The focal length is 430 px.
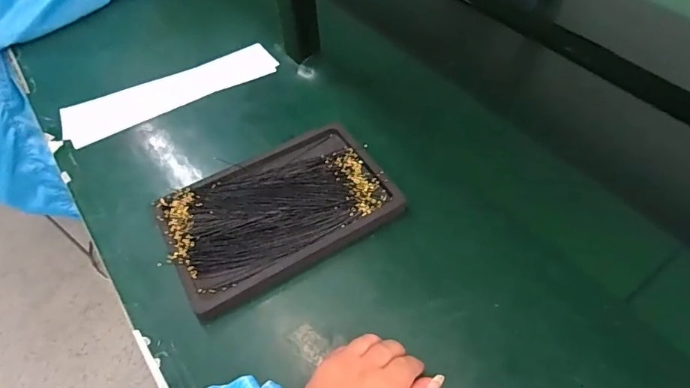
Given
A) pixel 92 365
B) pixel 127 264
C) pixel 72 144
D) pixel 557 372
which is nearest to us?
pixel 557 372

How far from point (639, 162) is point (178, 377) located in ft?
2.591

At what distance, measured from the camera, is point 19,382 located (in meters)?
1.125

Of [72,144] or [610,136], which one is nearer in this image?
[72,144]

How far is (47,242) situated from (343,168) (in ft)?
4.180

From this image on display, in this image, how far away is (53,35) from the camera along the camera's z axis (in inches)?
28.83

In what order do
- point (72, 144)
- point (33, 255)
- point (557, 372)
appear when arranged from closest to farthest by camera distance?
1. point (557, 372)
2. point (72, 144)
3. point (33, 255)

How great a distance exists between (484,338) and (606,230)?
0.621 ft

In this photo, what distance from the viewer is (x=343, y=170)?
49.8 cm

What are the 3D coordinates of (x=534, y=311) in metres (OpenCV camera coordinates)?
(0.181, 0.113, 0.410)

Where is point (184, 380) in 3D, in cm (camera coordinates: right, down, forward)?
(-14.9, 17.3, 39.6)

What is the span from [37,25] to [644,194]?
106.7cm

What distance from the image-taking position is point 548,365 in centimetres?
38.3

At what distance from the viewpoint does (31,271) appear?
130.2 centimetres

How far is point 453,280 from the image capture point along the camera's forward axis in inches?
17.10

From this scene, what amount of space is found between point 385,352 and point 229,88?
1.467 feet

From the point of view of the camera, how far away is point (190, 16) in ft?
2.504

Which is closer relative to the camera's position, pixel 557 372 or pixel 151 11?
pixel 557 372

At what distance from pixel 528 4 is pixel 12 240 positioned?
163.2 centimetres

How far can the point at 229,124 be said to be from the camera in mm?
593

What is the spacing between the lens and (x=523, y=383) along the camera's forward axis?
0.378m

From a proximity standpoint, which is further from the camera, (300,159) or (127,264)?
(300,159)

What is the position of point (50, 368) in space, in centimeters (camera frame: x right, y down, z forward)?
(-79.0, 47.0, 115.0)
